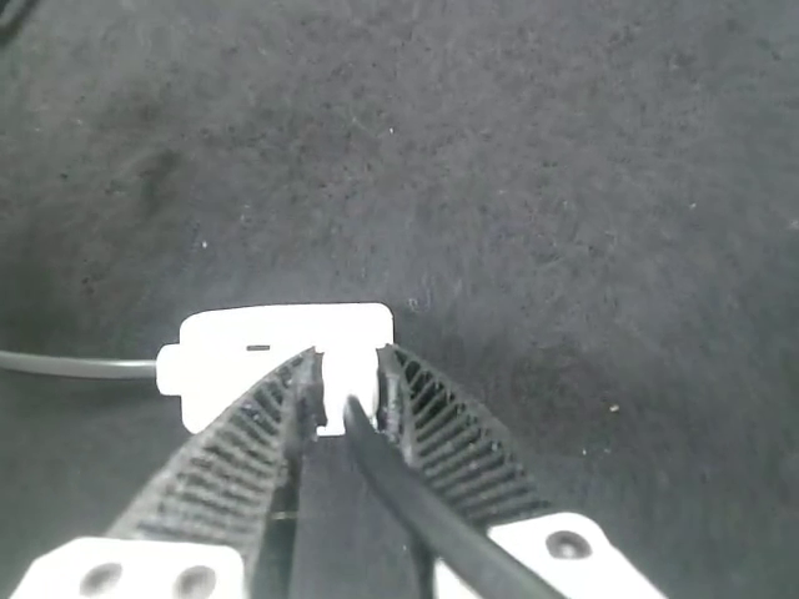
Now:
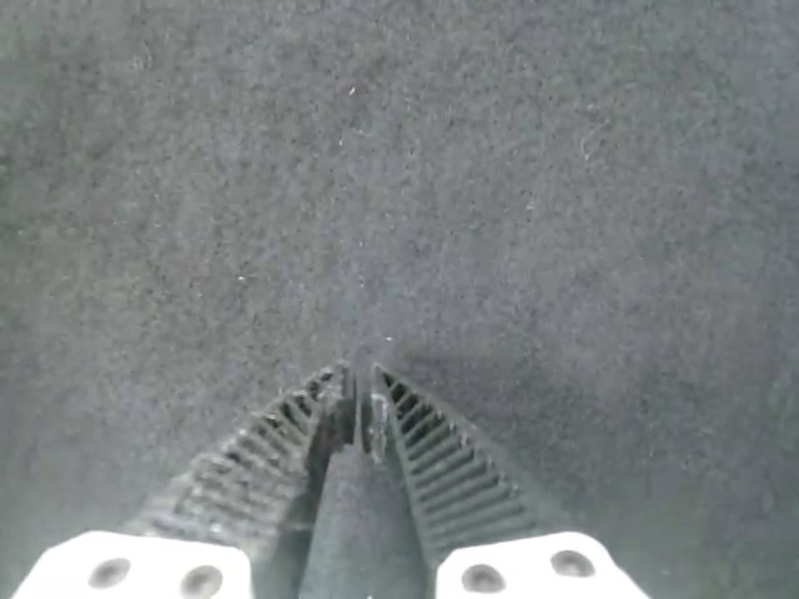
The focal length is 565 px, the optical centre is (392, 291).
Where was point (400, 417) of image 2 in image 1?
moved
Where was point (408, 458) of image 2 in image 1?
moved
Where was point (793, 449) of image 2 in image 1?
out of view
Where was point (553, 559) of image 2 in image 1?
on the gripper
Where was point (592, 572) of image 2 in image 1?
on the gripper
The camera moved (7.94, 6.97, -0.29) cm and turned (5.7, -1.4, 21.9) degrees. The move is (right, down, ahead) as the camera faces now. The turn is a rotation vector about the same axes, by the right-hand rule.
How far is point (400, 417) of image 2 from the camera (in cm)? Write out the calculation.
Match in image 1: it moved, so can't triangulate
Depth ≈ 11.4 cm
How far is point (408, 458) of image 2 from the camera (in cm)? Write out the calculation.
Match in image 1: it moved, so can't triangulate
Depth ≈ 10.2 cm
